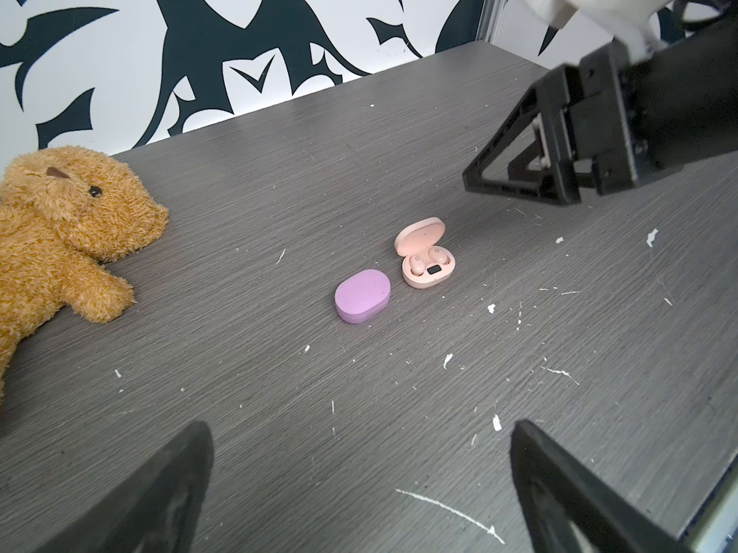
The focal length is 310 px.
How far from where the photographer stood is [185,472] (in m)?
0.084

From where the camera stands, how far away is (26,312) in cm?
27.9

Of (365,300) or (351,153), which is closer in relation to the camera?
(365,300)

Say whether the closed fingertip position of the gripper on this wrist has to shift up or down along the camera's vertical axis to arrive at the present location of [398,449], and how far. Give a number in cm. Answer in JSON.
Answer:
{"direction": "down", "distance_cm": 8.4}

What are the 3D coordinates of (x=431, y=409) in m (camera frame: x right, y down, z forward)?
(0.054, 0.107, 0.276)

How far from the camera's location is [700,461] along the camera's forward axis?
0.848ft

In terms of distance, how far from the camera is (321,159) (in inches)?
18.90

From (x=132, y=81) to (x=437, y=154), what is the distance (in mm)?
500

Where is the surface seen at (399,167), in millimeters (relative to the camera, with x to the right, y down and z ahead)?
(46, -156, 467)

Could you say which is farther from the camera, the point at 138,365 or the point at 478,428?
the point at 138,365

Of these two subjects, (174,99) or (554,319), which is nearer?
(554,319)

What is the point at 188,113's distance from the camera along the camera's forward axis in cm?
53.8

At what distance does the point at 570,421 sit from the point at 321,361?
0.721 feet

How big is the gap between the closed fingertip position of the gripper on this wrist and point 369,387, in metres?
0.195

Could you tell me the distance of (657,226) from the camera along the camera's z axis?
40.0 cm

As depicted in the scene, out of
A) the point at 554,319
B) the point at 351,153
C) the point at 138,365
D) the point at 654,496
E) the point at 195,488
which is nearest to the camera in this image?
the point at 195,488

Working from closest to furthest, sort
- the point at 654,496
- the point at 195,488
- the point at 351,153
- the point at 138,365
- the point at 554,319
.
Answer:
1. the point at 195,488
2. the point at 654,496
3. the point at 138,365
4. the point at 554,319
5. the point at 351,153

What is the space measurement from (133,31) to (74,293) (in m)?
0.387

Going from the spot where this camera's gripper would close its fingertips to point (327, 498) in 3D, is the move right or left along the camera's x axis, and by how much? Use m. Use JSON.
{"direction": "left", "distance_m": 0.028}

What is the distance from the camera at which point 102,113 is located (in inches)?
18.56

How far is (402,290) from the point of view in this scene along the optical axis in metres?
0.343

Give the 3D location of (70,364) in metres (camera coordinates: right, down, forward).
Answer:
(-0.289, 0.079, 0.292)

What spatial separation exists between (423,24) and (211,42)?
471mm

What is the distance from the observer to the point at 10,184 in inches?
10.90

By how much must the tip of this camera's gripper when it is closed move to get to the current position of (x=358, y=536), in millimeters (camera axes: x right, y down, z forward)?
(-4, 126, 132)

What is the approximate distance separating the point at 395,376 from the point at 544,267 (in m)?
0.213

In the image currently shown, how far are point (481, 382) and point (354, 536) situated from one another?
0.154m
